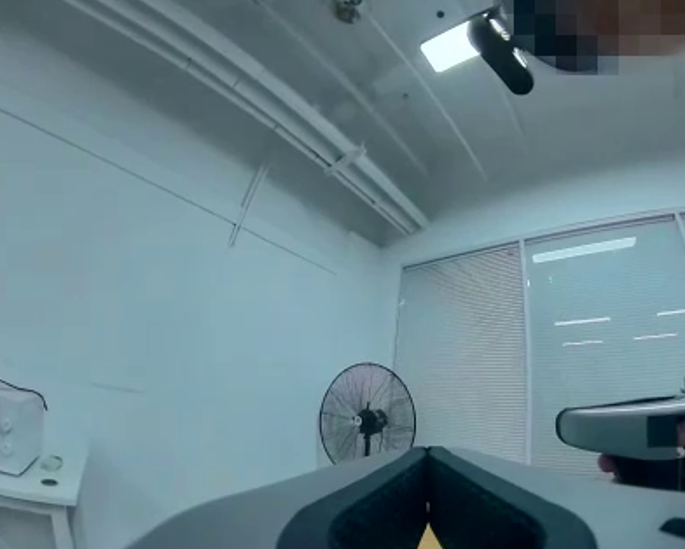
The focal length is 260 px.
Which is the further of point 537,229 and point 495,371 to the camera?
point 537,229

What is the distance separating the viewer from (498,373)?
146.5 cm

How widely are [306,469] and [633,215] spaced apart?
3.04 metres

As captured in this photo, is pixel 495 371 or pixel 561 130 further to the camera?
pixel 561 130

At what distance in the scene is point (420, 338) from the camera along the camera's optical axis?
82.12 inches

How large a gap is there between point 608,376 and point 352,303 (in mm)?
2104

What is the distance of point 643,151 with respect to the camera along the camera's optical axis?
1.19 meters

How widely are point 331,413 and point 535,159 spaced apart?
2.75 m

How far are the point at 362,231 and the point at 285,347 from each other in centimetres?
144.2

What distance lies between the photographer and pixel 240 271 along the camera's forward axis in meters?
1.86

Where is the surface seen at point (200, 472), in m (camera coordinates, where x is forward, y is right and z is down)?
(1.297, -0.924, 1.087)

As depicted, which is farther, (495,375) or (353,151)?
(353,151)

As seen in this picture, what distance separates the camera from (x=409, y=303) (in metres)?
2.33

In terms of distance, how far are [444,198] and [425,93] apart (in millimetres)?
1049

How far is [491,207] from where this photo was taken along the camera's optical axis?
6.831 feet

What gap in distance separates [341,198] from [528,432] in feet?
8.47

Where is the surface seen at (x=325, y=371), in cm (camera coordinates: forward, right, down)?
(207.7, -15.8, 76.9)

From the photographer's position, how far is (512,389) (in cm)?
134.7

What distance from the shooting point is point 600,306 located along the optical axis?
1.12m

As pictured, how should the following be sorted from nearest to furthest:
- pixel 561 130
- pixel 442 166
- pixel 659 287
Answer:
pixel 659 287, pixel 561 130, pixel 442 166

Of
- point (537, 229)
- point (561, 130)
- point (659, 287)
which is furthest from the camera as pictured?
point (561, 130)

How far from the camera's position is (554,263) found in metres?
1.46

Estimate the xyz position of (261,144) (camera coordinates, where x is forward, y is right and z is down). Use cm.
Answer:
(218.1, -69.0, -105.3)
